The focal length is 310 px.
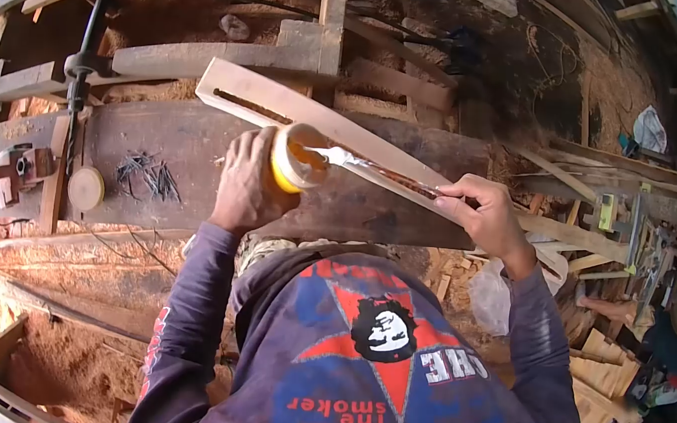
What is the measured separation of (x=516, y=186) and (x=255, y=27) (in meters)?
1.722

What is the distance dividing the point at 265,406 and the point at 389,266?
0.312 meters

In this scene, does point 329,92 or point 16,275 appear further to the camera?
point 16,275

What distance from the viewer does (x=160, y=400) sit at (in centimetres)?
22.2

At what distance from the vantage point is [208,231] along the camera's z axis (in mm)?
372

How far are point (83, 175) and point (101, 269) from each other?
104.7 centimetres

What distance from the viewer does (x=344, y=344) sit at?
11.68 inches

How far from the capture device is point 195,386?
276mm

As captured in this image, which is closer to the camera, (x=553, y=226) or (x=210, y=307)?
(x=210, y=307)

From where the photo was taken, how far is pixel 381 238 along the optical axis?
2.318 feet

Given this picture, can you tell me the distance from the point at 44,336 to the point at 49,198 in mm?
1420

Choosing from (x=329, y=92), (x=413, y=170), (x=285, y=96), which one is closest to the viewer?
(x=285, y=96)

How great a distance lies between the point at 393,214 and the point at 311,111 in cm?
29.9

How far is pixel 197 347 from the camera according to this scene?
1.105 ft

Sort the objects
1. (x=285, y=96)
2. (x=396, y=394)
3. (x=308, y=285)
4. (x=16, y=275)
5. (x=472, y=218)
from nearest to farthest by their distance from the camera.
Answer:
1. (x=396, y=394)
2. (x=472, y=218)
3. (x=308, y=285)
4. (x=285, y=96)
5. (x=16, y=275)

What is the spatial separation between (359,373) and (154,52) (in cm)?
69.1

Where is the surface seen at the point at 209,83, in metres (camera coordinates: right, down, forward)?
(-0.228, -0.243, 0.492)

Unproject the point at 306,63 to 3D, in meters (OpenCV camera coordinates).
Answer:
(-0.056, -0.308, 0.577)

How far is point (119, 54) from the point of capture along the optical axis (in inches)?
18.75

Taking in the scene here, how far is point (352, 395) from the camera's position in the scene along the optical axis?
0.730 ft

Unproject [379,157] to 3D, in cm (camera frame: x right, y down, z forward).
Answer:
(8.1, -10.4, 57.9)

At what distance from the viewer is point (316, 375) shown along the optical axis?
246 mm

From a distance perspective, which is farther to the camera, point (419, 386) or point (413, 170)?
point (413, 170)
